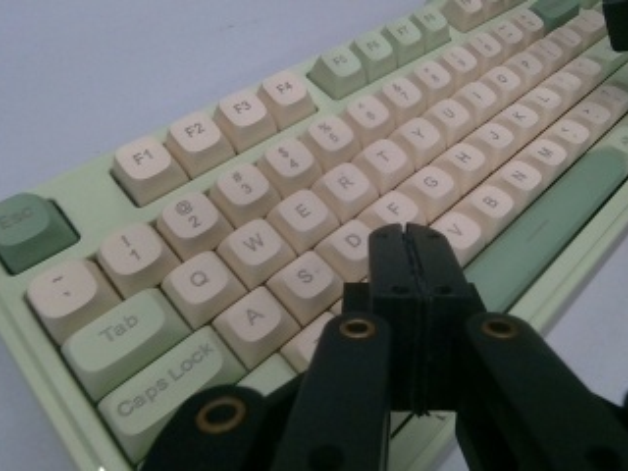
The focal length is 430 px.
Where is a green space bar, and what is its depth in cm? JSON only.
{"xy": [507, 265], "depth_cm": 13.5}
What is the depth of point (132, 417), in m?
0.10
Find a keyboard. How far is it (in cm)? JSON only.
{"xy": [473, 124], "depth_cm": 17.5}
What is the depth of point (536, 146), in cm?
16.7
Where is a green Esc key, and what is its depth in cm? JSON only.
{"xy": [28, 230], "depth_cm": 11.8}
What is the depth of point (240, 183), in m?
0.14
